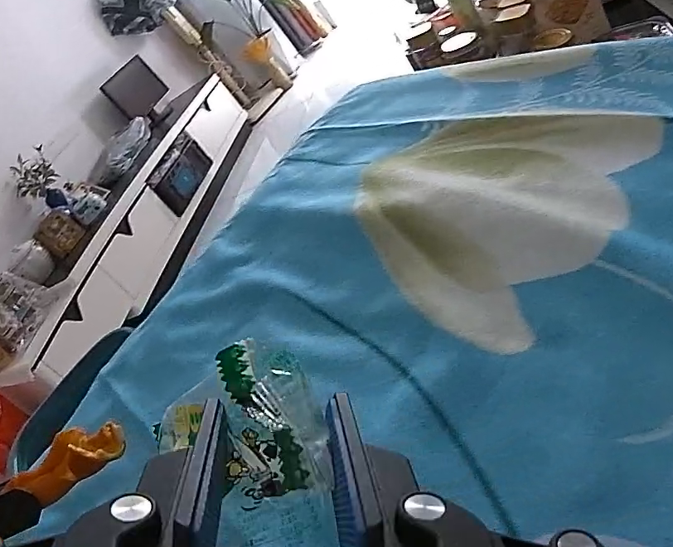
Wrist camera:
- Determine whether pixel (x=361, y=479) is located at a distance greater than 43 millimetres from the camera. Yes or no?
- Yes.
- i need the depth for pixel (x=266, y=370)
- 12.9 centimetres.
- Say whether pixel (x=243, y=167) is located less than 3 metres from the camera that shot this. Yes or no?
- Yes.
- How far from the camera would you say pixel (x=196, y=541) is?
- 7.3 centimetres.
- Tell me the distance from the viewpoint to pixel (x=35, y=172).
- 189.6 centimetres.
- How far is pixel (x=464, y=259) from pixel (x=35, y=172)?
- 220.4 centimetres.
